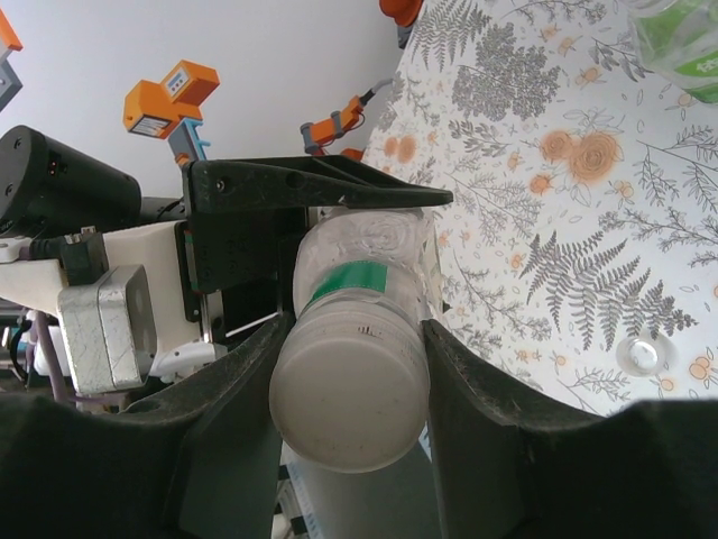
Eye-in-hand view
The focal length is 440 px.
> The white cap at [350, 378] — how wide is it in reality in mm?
About 37 millimetres, judging by the image.
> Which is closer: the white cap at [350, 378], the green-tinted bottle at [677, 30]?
That's the white cap.
